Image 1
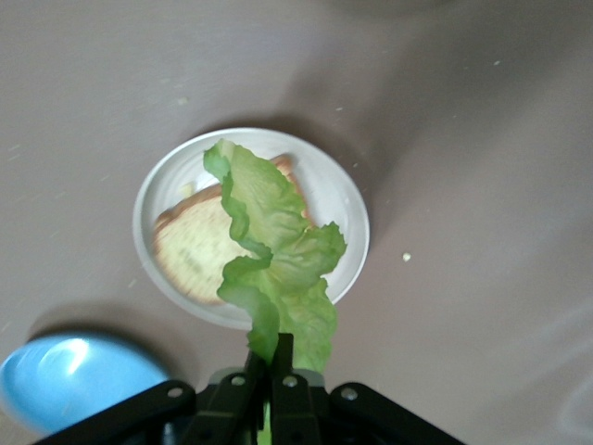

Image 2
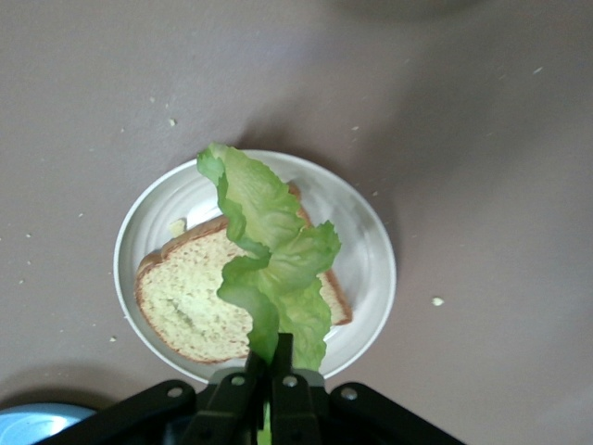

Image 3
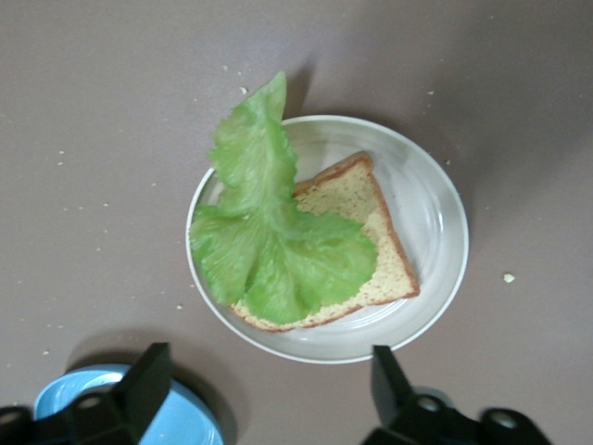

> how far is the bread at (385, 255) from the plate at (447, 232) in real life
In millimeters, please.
46
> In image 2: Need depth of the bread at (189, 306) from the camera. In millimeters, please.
269
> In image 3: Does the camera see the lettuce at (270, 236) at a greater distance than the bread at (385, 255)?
no
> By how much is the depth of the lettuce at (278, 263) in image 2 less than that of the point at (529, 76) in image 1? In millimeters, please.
93
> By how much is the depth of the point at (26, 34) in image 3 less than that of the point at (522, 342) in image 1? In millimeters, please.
162
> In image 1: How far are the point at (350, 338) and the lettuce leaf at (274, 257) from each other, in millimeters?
274
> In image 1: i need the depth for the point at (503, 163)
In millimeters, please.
299
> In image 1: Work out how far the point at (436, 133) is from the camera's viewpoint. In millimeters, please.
288
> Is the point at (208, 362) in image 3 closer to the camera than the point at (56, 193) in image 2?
no
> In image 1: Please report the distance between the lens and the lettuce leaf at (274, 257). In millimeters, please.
164
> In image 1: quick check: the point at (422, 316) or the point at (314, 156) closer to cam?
point at (314, 156)
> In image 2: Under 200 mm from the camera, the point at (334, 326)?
no
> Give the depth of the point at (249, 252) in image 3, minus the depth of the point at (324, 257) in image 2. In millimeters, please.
47
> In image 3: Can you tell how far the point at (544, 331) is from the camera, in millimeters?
295
